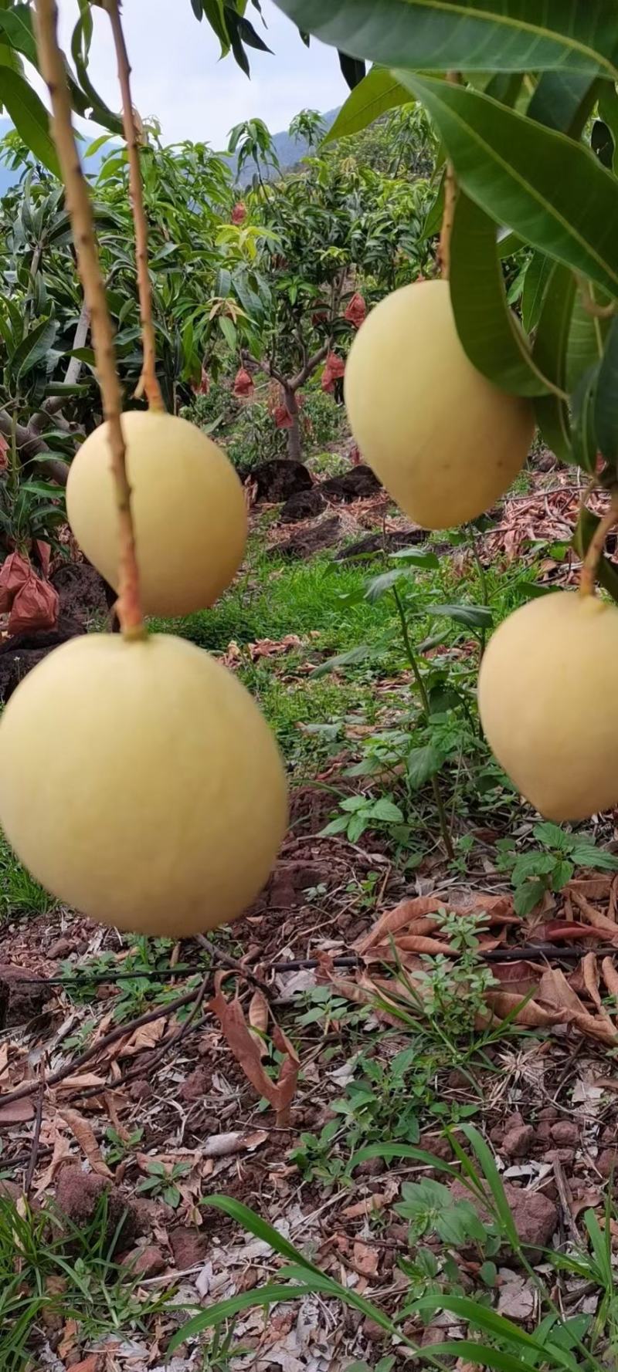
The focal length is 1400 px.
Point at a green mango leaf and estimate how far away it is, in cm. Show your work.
Position in the image: (487, 305)
Opposite edges: (459, 194), (514, 394)
Size in the image = sqrt((514 - 459)^2 + (394 - 194)^2) = 207 px
Actual size: about 8.8 cm
Distance = focal length * actual size / size in the image = 1400 * 8.8 / 207 = 59.5 cm
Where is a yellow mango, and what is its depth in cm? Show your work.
Position in the image: (430, 410)
Opposite edges: (386, 298), (474, 518)
Size in the image = sqrt((474 - 386)^2 + (518 - 298)^2) = 237 px
Actual size: about 10.4 cm
Distance = focal length * actual size / size in the image = 1400 * 10.4 / 237 = 61.4 cm
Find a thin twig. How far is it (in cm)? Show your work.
Position in the image: (446, 206)
Opposite edges: (444, 280), (455, 72)
Size in the image = sqrt((455 - 444)^2 + (280 - 72)^2) = 208 px
Actual size: about 9.1 cm
Distance = focal length * actual size / size in the image = 1400 * 9.1 / 208 = 61.2 cm
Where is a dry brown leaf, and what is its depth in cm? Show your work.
Position in the image: (252, 1054)
Opposite edges: (215, 977), (289, 1116)
Size in the image = sqrt((289 - 215)^2 + (1116 - 977)^2) = 157 px
Actual size: about 15.4 cm
Distance = focal length * actual size / size in the image = 1400 * 15.4 / 157 = 137.3 cm
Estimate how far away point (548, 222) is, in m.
0.605
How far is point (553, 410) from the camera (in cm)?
62.3
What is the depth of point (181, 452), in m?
0.611
